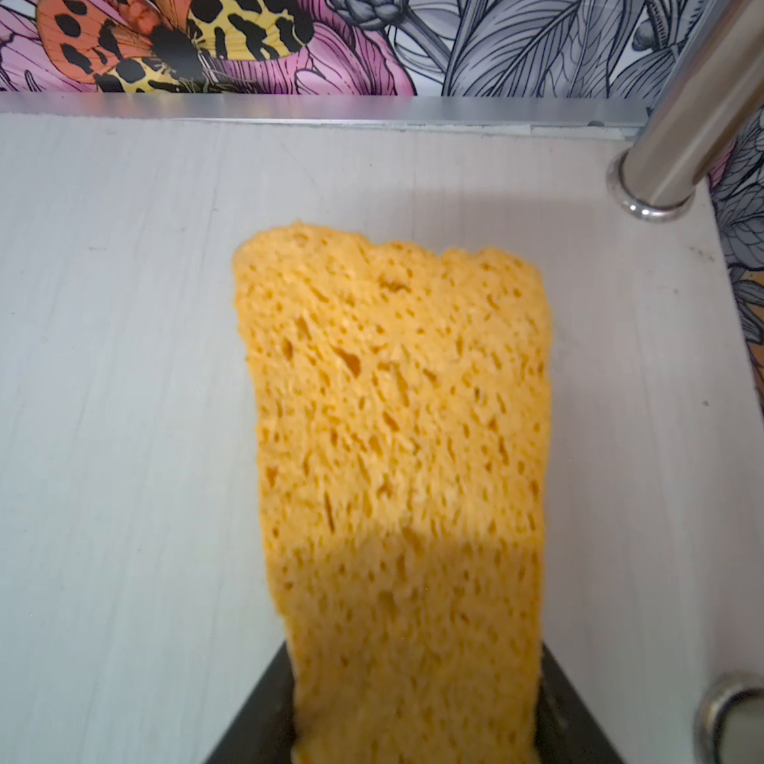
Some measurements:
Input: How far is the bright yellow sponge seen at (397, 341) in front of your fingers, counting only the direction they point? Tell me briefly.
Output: Something like 0.7 inches.
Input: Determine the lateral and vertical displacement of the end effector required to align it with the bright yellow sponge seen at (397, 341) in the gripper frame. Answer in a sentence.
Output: Shift 0.1 inches left and 2.3 inches up.
